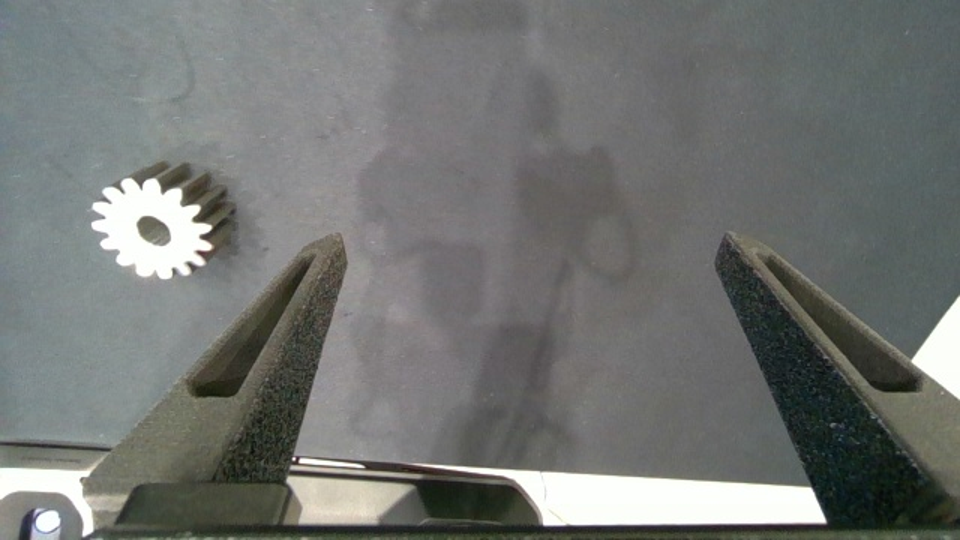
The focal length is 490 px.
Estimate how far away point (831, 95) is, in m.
0.247
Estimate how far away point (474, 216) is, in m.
0.264
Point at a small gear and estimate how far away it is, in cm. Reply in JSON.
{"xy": [165, 210], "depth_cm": 21.7}
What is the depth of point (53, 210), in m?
0.246
